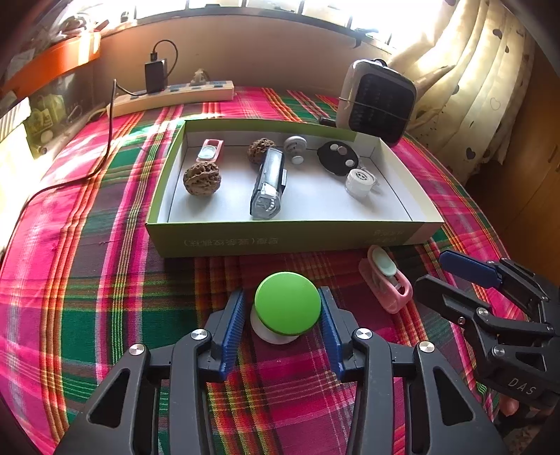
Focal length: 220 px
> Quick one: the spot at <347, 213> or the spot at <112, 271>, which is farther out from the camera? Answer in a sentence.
Of the spot at <112, 271> and the spot at <347, 213>, the camera is farther from the spot at <347, 213>.
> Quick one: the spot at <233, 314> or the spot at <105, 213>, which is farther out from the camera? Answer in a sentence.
Of the spot at <105, 213> and the spot at <233, 314>, the camera is farther from the spot at <105, 213>.
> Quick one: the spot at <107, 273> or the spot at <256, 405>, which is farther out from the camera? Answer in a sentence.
Of the spot at <256, 405> and the spot at <107, 273>, the camera is farther from the spot at <107, 273>.
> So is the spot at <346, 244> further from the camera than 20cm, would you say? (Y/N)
N
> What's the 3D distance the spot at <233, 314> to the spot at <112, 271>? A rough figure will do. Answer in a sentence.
The Euclidean distance from the spot at <233, 314> to the spot at <112, 271> measures 10cm.
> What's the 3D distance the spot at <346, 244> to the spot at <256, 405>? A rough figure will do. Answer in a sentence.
The Euclidean distance from the spot at <346, 244> to the spot at <256, 405> measures 13cm.
